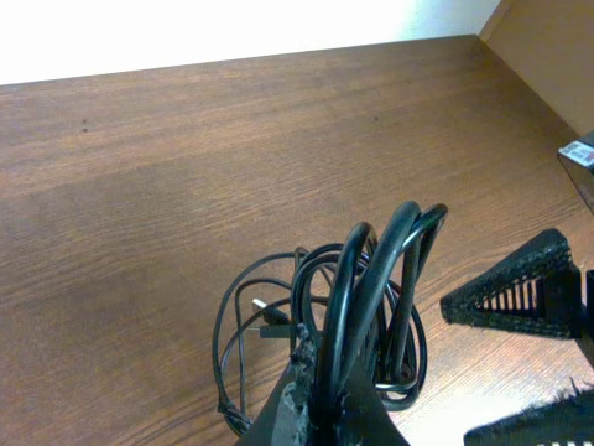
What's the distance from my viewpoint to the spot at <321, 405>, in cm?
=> Roughly 6.7 centimeters
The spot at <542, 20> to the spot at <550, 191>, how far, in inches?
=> Roughly 14.4 inches
